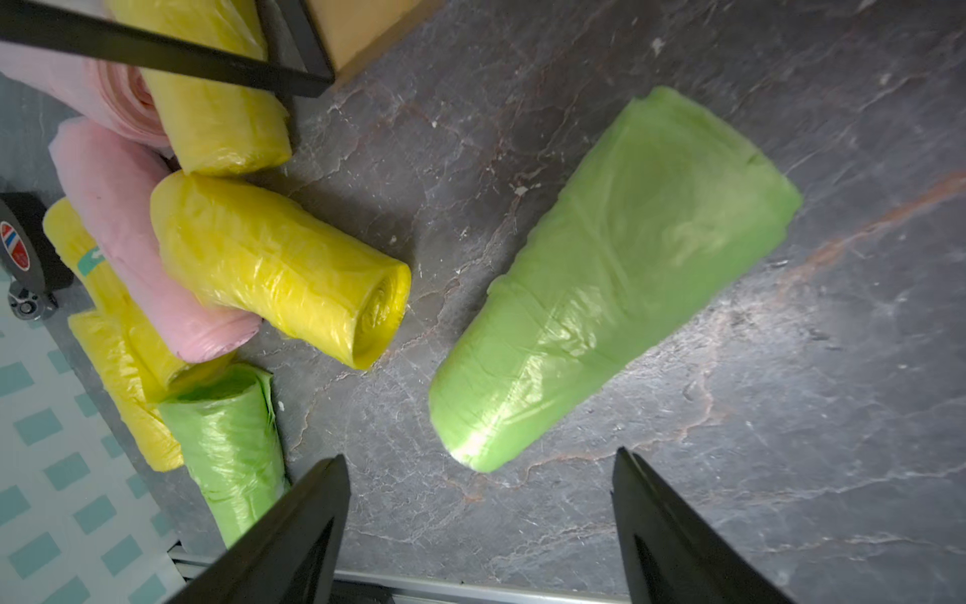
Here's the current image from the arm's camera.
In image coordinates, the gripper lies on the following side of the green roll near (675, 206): left.
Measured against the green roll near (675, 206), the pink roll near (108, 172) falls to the left in the image.
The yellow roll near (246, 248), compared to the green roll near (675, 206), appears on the left side in the image.
